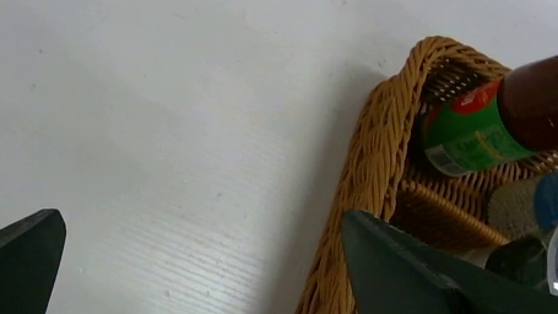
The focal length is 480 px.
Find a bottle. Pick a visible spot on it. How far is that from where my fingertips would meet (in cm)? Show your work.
Where the fingertips would meet: pixel (200, 220), depth ~ 14.9 cm
Bottle: pixel (556, 99), depth ~ 25.1 cm
Ahead = object depth - fingertip depth = 25.1 - 14.9 = 10.2 cm
Right of the fingertips ~ 18.5 cm
Down from the fingertips ~ -5.2 cm
Straight-line distance = sqrt(ahead**2 + right**2 + down**2) = sqrt(10.2**2 + 18.5**2 + (-5.2)**2) = 21.8 cm
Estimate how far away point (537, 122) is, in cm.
26.2
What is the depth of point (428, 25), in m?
0.41
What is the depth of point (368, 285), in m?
0.12
